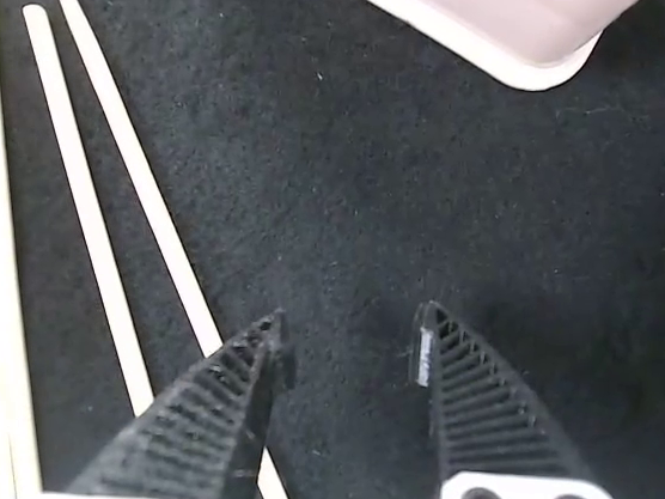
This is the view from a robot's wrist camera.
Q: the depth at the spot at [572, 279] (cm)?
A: approx. 16.1 centimeters
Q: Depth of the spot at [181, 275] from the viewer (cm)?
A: approx. 15.9 centimeters
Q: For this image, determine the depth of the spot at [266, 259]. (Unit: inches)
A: approx. 6.3 inches
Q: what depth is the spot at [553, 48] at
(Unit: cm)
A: approx. 15.2 centimeters
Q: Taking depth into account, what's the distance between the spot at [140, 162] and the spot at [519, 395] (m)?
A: approx. 0.124 meters
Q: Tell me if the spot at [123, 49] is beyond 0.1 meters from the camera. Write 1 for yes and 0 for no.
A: 1
